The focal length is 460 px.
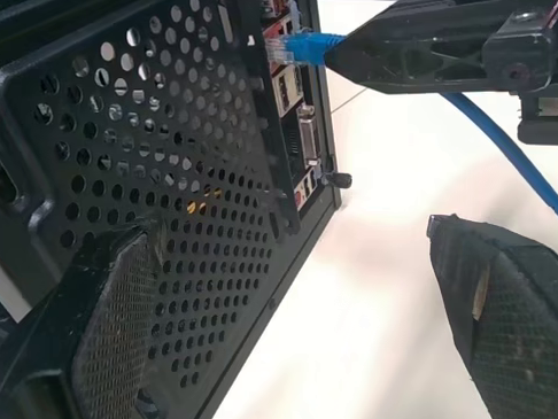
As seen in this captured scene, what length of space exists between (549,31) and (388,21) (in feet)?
0.18

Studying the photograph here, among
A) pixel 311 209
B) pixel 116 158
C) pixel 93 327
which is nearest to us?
pixel 93 327

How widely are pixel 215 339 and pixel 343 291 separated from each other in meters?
0.08

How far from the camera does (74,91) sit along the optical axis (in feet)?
0.39

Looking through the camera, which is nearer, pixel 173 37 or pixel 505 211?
pixel 173 37

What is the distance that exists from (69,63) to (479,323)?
0.368 feet

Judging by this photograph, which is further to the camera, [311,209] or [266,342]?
[311,209]

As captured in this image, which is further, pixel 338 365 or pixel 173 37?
pixel 338 365

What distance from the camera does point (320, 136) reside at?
26.2 centimetres

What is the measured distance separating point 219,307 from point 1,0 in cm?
13.8

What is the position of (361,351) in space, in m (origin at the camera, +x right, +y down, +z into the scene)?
(0.038, 0.067, 0.217)

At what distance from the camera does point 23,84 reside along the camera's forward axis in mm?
105

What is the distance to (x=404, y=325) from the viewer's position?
225 mm

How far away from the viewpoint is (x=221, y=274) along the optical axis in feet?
0.63

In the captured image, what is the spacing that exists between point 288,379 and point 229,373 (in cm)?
2.8

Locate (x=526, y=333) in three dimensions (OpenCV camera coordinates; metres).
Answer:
(0.037, 0.018, 0.069)

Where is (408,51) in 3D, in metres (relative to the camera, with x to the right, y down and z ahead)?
(0.040, -0.049, 0.139)

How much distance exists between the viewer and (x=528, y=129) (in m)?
0.13

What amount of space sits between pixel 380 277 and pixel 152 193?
0.15 meters

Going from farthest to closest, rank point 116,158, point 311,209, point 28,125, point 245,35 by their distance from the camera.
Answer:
point 311,209, point 245,35, point 116,158, point 28,125

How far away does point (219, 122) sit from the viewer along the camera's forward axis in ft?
0.58

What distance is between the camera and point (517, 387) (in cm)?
7.2

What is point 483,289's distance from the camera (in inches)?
3.18
